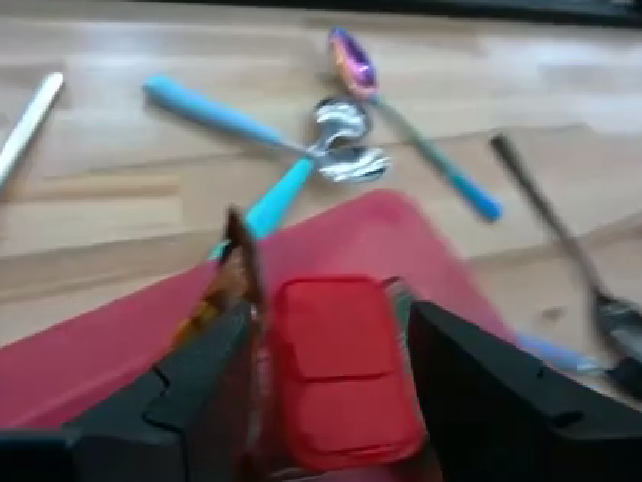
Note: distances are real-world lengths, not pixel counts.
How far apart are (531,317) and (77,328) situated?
0.874ft

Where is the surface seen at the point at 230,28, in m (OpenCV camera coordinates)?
(-0.066, -0.153, 0.352)

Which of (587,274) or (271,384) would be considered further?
(587,274)

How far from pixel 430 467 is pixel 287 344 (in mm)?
88

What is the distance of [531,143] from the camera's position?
409 millimetres

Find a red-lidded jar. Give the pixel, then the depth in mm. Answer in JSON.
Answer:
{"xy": [331, 370], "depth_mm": 165}

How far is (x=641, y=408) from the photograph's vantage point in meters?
0.310

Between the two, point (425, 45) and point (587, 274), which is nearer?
point (587, 274)

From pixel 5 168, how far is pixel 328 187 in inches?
7.11

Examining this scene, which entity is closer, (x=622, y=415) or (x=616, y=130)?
(x=622, y=415)

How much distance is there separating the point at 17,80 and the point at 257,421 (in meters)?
0.242

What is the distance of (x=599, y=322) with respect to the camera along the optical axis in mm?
333

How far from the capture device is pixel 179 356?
3.04 inches

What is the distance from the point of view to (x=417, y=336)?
0.101 metres

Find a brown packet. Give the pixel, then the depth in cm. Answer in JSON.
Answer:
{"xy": [231, 268], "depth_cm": 15.2}

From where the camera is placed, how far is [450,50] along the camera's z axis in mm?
434

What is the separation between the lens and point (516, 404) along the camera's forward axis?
67 millimetres

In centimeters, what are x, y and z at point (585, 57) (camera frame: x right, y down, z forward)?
(26.1, -18.2, 50.8)

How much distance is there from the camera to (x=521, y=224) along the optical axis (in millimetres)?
359
